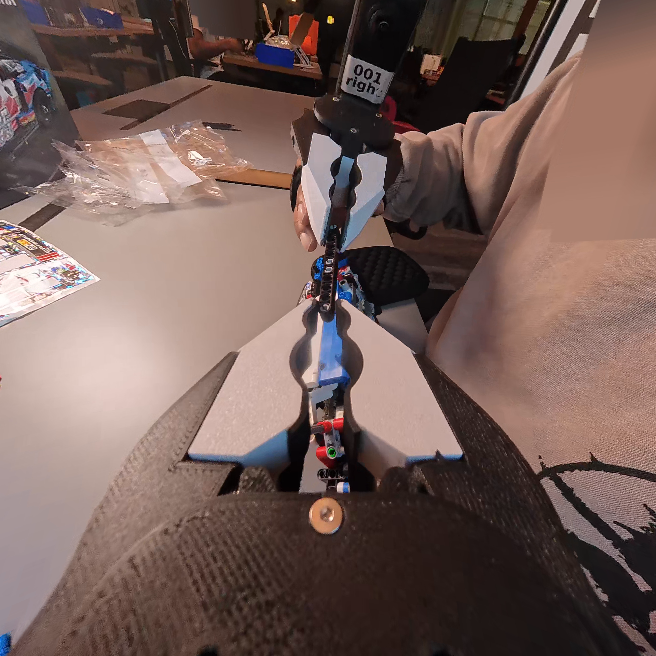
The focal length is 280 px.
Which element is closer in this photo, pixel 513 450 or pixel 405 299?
pixel 513 450

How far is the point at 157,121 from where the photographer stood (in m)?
0.778

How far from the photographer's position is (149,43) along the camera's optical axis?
2963 mm

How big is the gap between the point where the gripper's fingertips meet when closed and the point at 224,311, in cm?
24.4

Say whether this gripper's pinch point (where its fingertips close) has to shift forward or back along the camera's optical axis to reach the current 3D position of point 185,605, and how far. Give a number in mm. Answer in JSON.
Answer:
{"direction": "back", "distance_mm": 112}

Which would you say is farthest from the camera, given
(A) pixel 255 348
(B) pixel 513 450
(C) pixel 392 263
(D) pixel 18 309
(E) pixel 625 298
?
(C) pixel 392 263

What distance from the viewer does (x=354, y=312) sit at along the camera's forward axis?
11.8cm

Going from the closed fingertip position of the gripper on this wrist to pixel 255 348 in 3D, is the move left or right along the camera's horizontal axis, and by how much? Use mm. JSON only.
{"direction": "left", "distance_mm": 26}

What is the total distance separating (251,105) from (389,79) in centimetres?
115.4

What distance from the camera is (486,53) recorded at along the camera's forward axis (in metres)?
0.920

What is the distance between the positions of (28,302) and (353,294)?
373 millimetres

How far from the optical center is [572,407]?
181 millimetres

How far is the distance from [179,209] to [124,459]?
1.499ft

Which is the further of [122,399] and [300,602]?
[122,399]

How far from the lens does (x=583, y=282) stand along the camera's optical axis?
19.2 cm

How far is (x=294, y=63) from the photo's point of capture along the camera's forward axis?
234.2 centimetres

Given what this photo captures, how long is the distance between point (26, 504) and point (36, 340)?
0.565 ft

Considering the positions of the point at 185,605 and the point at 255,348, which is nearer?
the point at 185,605

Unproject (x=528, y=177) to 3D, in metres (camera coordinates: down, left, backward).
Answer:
(-0.149, -0.199, -0.272)

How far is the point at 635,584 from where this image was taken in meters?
0.144

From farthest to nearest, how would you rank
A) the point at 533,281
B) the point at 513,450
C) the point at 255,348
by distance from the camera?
1. the point at 533,281
2. the point at 255,348
3. the point at 513,450

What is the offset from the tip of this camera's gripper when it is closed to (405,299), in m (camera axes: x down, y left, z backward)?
(-0.030, -0.119, -0.268)

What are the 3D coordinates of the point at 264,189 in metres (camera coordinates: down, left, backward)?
(-0.316, 0.145, -0.629)

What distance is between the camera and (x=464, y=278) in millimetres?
1779

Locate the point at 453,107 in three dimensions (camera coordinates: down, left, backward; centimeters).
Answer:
(-80.2, -45.9, -100.3)

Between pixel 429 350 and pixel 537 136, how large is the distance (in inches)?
9.71
